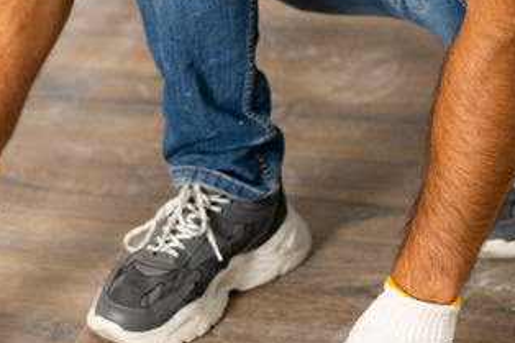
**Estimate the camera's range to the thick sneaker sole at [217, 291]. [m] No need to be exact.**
1.98 meters or so.

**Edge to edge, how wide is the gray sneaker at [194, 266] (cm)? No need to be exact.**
Maybe 13 centimeters.

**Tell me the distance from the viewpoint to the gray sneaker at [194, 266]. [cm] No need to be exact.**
That's 195 centimeters.

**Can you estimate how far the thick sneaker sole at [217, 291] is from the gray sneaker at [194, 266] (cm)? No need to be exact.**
About 4 centimeters apart.

